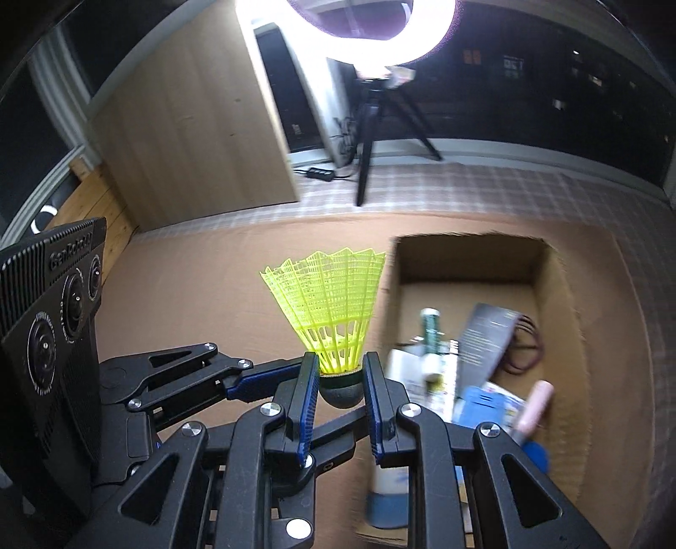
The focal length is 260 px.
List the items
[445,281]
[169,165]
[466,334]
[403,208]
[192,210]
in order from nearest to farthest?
[466,334], [445,281], [403,208], [169,165], [192,210]

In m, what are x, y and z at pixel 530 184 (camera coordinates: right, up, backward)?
(0.321, 0.183, -0.323)

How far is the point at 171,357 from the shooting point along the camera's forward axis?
115 mm

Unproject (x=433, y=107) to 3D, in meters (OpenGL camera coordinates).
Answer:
(0.171, 0.336, -0.361)

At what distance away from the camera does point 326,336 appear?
0.122 metres

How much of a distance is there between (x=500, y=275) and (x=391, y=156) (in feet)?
1.058

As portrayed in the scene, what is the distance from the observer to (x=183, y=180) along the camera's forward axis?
1.450 ft

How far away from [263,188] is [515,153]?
0.481 m

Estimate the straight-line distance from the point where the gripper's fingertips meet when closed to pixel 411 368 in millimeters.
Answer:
88

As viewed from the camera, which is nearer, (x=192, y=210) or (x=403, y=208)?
(x=403, y=208)

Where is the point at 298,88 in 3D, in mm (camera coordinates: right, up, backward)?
(-74, 371, -360)

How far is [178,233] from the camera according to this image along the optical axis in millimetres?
512

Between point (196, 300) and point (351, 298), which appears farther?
point (196, 300)

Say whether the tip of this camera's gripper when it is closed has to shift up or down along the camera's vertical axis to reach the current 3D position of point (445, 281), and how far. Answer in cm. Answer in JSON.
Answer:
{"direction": "up", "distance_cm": 4.9}

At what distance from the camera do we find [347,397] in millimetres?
114

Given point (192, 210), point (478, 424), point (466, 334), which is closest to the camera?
point (478, 424)

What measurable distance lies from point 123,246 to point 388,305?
828mm

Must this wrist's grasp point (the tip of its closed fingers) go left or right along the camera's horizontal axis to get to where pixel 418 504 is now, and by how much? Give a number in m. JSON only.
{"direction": "right", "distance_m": 0.017}

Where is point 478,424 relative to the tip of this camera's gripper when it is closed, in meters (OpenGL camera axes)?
(0.101, -0.059, -0.025)

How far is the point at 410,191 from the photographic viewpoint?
37.5cm

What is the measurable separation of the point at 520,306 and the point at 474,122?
362 millimetres

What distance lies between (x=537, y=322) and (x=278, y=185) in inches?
16.81

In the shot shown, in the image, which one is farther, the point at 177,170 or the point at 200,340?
the point at 177,170

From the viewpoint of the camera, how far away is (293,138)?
0.474 meters

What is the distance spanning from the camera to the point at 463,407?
0.544ft

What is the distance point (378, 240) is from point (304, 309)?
0.749 ft

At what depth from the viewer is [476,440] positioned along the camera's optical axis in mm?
62
